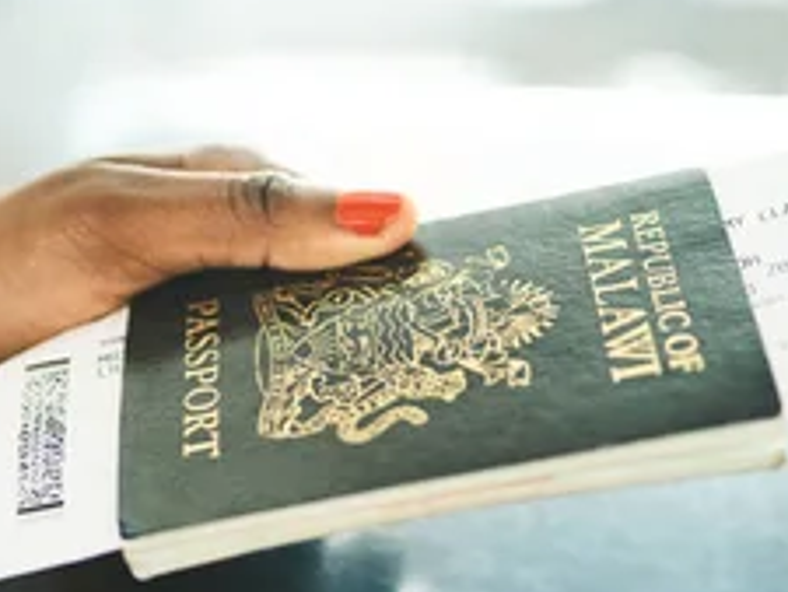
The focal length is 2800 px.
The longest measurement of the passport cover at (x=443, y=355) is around 4.8 inches.
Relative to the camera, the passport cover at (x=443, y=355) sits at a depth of 21.2 inches.
